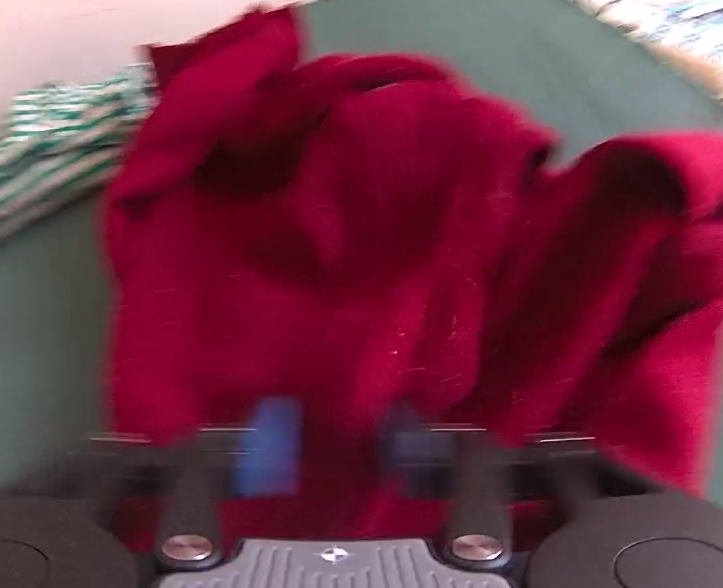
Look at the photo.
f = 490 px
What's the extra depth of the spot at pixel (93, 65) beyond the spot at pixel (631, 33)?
205 mm
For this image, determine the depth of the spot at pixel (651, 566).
49 mm
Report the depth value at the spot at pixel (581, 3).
386 mm
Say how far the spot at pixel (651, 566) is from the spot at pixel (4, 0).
759 mm
